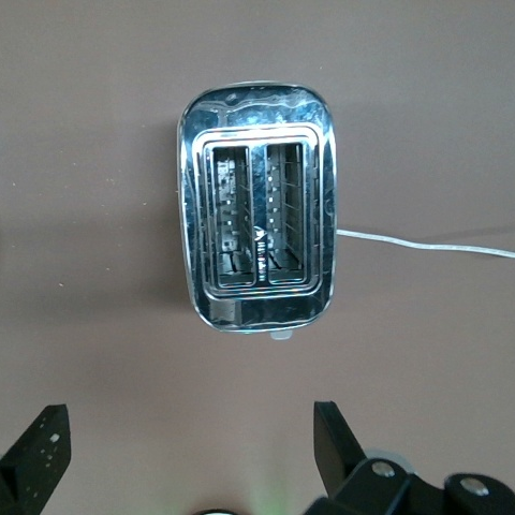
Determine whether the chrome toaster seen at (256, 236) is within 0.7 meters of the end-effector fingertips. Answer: Yep
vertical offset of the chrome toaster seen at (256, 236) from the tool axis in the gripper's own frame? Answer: Up by 0.053 meters
